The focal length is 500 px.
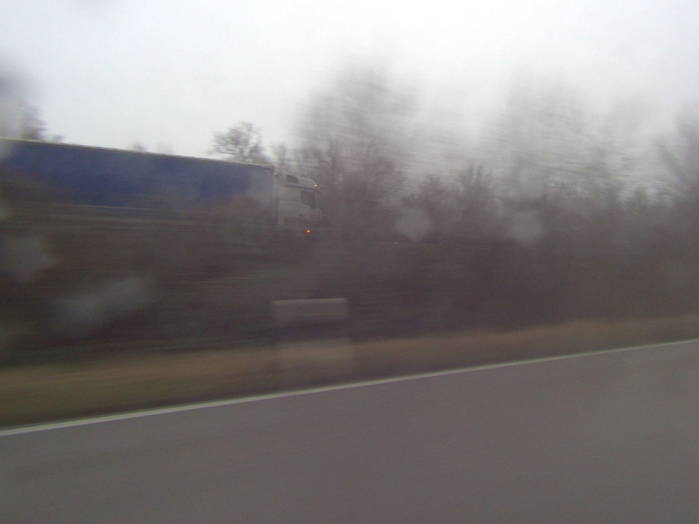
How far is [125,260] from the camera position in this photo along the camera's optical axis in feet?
30.2

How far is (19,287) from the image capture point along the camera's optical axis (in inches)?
338

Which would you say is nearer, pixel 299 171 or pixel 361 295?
pixel 361 295

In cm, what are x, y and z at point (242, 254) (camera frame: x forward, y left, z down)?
(1352, 286, -20)

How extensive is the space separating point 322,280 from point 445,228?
4654 millimetres

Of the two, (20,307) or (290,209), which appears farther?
(290,209)

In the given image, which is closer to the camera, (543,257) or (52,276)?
(52,276)

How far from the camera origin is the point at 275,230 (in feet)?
41.9

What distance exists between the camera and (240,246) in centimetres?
1173

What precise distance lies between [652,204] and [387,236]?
1374 cm

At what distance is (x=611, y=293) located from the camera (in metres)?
15.0

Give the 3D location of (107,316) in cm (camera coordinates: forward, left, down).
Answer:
(913, 431, 94)

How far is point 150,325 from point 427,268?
6.09 meters

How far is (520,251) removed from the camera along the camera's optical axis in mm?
13703

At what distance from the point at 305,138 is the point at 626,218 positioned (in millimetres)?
11649

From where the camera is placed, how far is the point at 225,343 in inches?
359

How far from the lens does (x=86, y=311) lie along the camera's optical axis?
9095 millimetres

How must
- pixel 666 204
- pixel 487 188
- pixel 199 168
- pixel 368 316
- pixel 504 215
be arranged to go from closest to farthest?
1. pixel 368 316
2. pixel 487 188
3. pixel 504 215
4. pixel 666 204
5. pixel 199 168

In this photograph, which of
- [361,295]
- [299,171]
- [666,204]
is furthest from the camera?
[666,204]

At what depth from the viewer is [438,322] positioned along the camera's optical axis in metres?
11.4

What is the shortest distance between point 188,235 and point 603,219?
1357 centimetres

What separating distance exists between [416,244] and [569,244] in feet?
17.4

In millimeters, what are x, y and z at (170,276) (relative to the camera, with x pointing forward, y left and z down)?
(9931, 3490, 263)
